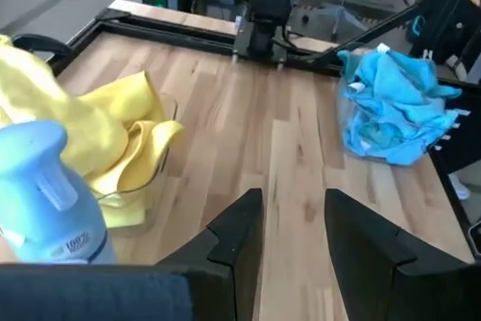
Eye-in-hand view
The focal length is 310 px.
If the blue spray bottle located at (48,215) slid sideways at a constant speed, which way, left or right, would get it out of the photo sooner?
a) right
b) left
=> b) left
Is it false that the yellow towel located at (27,96) sits left of the photo's centre?
a) no
b) yes
=> a) no
